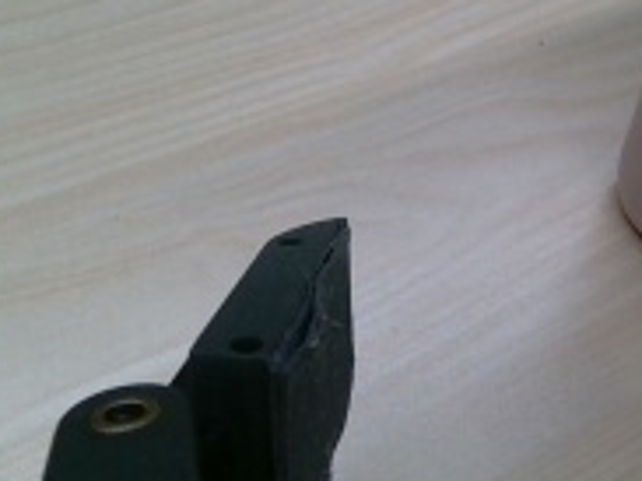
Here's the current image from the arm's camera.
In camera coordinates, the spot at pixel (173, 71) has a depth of 0.250 m.
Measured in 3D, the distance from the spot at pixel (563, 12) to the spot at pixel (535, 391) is 0.146 m.
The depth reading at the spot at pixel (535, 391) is 0.179 m.
